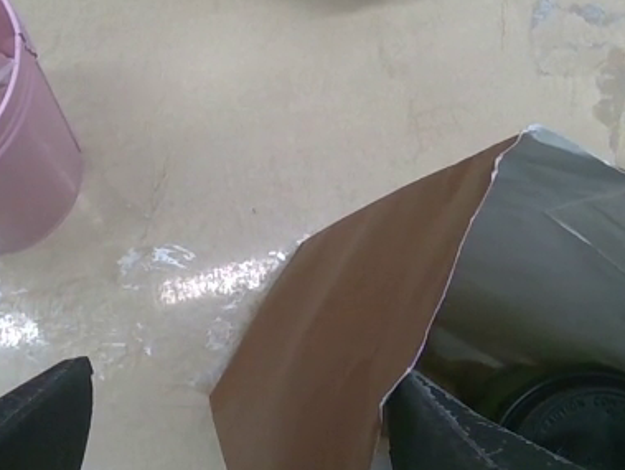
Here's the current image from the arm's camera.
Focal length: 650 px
From where the picture was taken, the spot at (398, 175) is about 42.3 cm away.
From the look of it, the spot at (137, 390) is 36.8 cm from the camera.
The distance separating the spot at (378, 333) and the spot at (365, 348) is roughly 0.6 cm.
The depth of the spot at (48, 347) is 36.2 cm.
